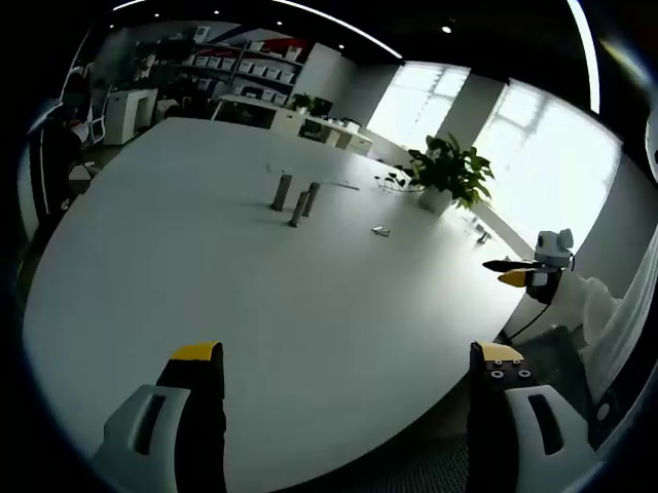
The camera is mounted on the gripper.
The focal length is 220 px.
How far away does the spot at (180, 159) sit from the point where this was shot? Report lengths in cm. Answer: It's roughly 36.6 centimetres from the lens.
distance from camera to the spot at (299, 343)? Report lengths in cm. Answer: About 21.3 centimetres.
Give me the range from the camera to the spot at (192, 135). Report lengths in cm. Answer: 49.3 centimetres, roughly.
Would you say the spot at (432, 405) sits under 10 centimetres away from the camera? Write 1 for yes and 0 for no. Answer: 0
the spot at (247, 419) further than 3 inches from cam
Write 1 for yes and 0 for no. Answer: 1
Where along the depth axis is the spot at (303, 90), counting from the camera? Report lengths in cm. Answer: Estimated at 401.2 centimetres.
